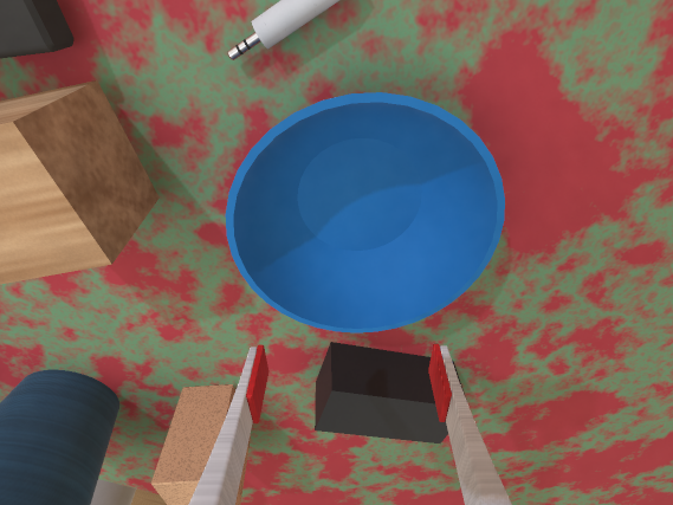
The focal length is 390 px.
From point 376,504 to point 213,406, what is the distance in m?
0.25

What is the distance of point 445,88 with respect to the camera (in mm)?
162

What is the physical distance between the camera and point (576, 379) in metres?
0.28

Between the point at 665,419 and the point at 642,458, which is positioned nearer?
the point at 665,419

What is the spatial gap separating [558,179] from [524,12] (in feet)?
0.25

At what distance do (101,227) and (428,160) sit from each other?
13.2 cm

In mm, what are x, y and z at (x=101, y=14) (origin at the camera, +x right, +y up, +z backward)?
(-84, 85, -145)

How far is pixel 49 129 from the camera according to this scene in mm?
127

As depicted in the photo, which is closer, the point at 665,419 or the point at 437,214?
the point at 437,214

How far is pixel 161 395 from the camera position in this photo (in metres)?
0.28

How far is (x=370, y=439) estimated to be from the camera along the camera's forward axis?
32.1cm

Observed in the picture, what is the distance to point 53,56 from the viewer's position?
0.500ft

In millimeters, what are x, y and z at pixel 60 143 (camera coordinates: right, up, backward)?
(-91, 36, -131)

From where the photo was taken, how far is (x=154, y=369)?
26.0cm

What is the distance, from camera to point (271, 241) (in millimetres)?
182

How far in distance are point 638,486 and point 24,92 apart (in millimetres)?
593
